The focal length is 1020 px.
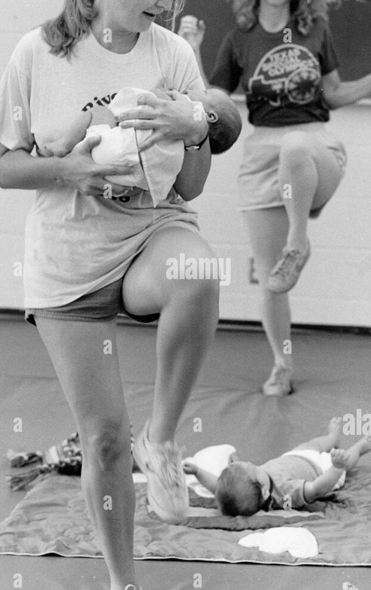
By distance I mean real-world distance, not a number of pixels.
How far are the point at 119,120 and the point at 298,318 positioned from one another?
3030 mm

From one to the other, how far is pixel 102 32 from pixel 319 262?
2.92 meters

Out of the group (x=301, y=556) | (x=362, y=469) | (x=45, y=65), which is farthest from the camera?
(x=362, y=469)

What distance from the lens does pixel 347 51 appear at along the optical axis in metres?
4.40

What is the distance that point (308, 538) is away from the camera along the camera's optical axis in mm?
2397

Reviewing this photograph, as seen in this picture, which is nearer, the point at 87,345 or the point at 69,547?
the point at 87,345

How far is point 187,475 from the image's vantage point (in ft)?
9.32

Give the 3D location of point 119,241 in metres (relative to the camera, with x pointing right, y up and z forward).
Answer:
(-0.12, 0.09, 1.80)

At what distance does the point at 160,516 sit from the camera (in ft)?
6.42

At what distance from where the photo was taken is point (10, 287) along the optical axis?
4.78m

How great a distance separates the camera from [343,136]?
14.7 feet

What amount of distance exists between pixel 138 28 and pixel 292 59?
214 centimetres

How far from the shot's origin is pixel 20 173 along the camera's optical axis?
1761mm

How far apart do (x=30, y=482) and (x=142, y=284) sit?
4.00 feet

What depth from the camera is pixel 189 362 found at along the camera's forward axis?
1.78 metres

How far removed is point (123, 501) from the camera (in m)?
1.89

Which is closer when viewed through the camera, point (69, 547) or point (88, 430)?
point (88, 430)

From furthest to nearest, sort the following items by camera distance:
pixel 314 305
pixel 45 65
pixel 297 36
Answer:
1. pixel 314 305
2. pixel 297 36
3. pixel 45 65

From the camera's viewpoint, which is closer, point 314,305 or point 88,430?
point 88,430

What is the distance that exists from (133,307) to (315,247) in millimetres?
2875

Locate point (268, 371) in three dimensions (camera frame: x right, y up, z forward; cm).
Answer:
(33, -30, 401)

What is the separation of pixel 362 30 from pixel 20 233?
1796 mm

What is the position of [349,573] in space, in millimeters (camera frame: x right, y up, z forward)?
(365, -619, 2254)
